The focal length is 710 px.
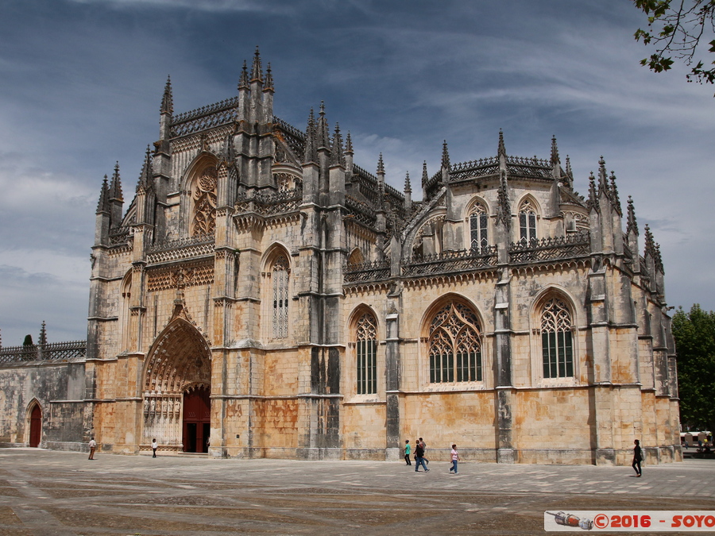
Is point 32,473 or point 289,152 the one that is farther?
point 289,152

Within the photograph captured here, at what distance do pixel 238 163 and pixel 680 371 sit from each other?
28.6 metres

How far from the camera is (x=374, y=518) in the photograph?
13.0 meters

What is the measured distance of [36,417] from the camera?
4309cm

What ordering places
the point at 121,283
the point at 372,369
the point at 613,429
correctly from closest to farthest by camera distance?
the point at 613,429 < the point at 372,369 < the point at 121,283

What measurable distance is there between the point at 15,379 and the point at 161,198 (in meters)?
15.6

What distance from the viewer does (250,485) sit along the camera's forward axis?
1929cm

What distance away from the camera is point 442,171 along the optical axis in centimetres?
4170

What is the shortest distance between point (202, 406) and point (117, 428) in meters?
4.82

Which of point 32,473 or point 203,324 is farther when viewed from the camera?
point 203,324

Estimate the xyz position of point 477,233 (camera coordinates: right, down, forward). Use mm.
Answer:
(6685, -1924, 40562)

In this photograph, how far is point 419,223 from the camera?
39.7 m

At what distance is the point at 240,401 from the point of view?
3383 centimetres

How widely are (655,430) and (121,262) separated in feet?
95.5

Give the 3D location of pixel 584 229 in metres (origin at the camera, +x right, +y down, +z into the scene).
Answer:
(9.68, -1.64, 31.22)

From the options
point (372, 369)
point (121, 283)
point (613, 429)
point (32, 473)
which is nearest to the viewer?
point (32, 473)

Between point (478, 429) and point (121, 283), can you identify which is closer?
point (478, 429)

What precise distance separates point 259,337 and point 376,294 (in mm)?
6441

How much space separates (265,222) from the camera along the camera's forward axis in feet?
120

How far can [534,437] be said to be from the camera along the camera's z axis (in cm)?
2935

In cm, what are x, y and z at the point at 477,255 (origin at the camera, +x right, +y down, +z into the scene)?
(527, -56, 3179)

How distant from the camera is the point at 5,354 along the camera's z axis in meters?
45.8

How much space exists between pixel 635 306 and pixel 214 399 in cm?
1976
